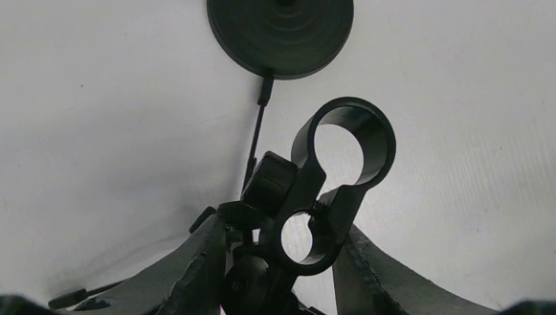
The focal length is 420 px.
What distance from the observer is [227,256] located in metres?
0.12

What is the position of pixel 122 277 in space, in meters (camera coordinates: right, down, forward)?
(-0.107, 0.082, 0.285)

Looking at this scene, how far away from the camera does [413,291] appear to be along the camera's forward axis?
0.257 ft

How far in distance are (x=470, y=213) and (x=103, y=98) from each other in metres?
0.29

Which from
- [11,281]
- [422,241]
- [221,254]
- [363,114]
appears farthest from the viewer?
[422,241]

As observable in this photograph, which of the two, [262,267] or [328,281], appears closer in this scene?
[262,267]

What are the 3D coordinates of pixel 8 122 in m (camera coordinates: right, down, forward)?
(-0.181, -0.024, 0.282)

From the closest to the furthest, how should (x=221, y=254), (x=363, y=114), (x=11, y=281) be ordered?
1. (x=221, y=254)
2. (x=363, y=114)
3. (x=11, y=281)

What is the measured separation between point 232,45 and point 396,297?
0.830ft

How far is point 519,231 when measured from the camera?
0.34m

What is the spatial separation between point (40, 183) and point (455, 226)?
309 millimetres

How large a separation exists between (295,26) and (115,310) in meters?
0.27

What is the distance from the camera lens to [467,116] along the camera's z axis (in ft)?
1.11

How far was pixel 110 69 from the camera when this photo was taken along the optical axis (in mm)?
296

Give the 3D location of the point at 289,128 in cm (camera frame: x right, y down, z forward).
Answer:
(0.9, -2.1, 31.3)

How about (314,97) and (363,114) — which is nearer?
(363,114)

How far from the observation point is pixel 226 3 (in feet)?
0.97

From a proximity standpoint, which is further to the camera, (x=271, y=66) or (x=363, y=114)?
(x=271, y=66)

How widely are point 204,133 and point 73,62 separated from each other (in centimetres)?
10.1

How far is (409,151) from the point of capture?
1.075 ft

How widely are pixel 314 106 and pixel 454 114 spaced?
118 mm

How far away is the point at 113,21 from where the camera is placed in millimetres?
299

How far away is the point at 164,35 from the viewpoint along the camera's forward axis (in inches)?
11.98
